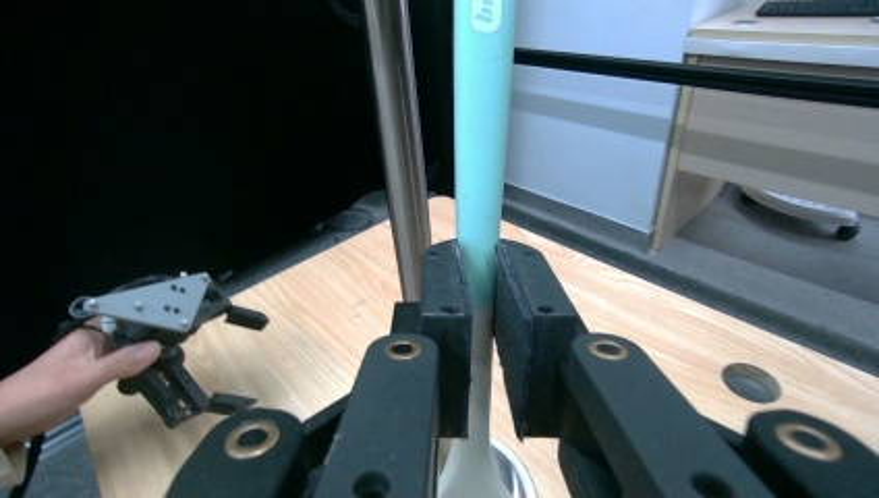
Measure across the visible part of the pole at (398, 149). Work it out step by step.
Real size ≈ 1.6 cm
Edges: (385, 151), (422, 147)
Size in the image = √((422 - 385)² + (151 - 147)²) = 37 px
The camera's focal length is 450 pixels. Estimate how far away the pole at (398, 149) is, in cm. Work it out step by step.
Distance from the camera = focal length · real size / size in the image = 450 · 1.6 / 37 = 19.5 cm
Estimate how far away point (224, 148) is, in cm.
139.5
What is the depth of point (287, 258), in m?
1.710
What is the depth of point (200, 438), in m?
0.441
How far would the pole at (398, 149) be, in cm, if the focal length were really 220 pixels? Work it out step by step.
Distance from the camera = focal length · real size / size in the image = 220 · 1.6 / 37 = 9.5 cm
